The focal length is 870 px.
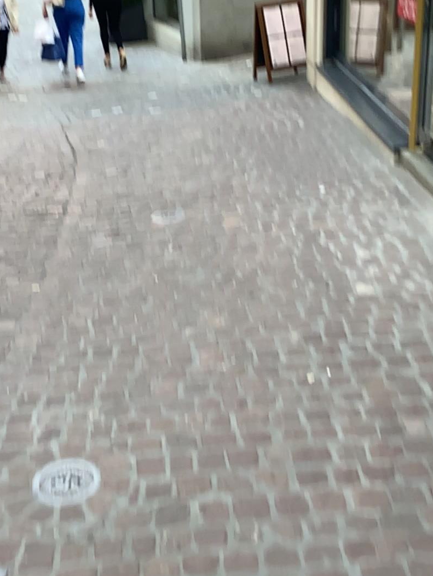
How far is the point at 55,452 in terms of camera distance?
2791 mm

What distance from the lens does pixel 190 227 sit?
4.85 metres

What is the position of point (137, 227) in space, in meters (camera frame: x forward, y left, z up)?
(4.90, 0.45, 0.34)

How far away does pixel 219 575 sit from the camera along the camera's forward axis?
7.40ft

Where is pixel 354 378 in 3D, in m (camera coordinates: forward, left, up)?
(3.15, -0.49, -0.32)

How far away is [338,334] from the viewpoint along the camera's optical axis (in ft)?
11.5

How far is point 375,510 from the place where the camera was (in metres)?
2.47

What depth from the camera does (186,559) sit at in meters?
2.32

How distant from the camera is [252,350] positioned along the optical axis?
134 inches

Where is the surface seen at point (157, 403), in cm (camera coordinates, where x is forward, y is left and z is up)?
(304, 20, -39)

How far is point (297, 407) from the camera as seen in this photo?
298 centimetres

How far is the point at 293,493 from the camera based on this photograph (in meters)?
2.55
